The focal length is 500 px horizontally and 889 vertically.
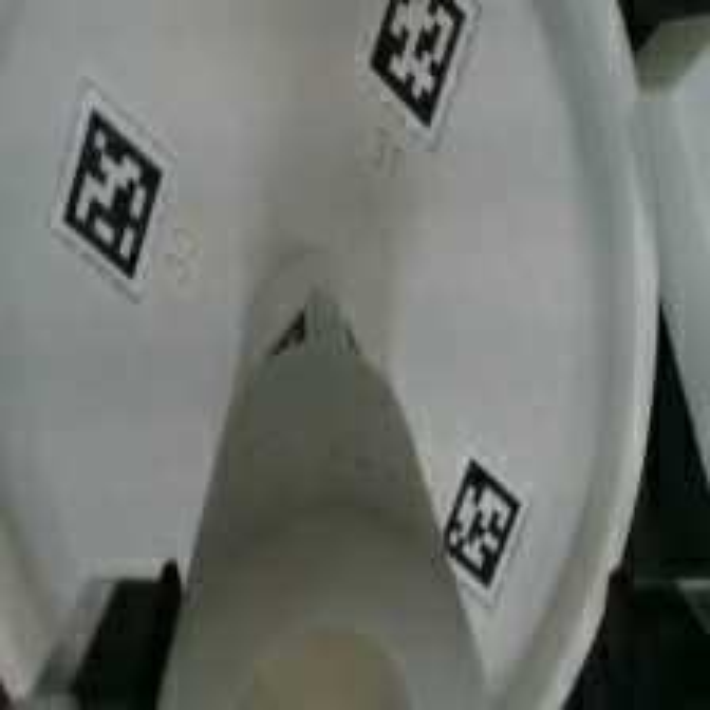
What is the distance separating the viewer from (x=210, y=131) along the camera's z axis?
0.464ft

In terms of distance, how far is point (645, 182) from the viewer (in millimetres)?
146

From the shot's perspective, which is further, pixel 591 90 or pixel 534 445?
pixel 534 445

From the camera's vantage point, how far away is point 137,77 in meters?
0.137

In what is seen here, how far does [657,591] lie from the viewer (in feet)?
0.253

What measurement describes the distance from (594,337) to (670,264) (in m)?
0.024

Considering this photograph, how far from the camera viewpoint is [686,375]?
161 mm

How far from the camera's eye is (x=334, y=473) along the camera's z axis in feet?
0.217

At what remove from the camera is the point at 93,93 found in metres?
0.137

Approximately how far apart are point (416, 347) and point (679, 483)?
100 millimetres

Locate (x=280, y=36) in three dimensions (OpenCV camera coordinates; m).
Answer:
(-0.022, -0.049, 0.140)

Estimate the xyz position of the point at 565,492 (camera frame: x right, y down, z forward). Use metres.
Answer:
(0.070, 0.027, 0.170)

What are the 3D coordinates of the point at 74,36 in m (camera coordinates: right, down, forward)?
(-0.076, -0.047, 0.134)

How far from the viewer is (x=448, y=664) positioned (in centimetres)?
6.2

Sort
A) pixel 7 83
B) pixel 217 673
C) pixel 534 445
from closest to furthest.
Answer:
1. pixel 217 673
2. pixel 7 83
3. pixel 534 445

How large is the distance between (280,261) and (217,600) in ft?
0.305

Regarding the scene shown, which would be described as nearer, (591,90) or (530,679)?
(591,90)

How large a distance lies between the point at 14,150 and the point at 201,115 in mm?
50

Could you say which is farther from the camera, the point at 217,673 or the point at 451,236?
the point at 451,236

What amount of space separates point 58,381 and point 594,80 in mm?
164

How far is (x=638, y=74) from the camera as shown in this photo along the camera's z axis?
144mm

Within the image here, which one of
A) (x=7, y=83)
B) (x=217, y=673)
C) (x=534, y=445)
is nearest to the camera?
(x=217, y=673)

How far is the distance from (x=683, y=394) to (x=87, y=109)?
0.193 metres
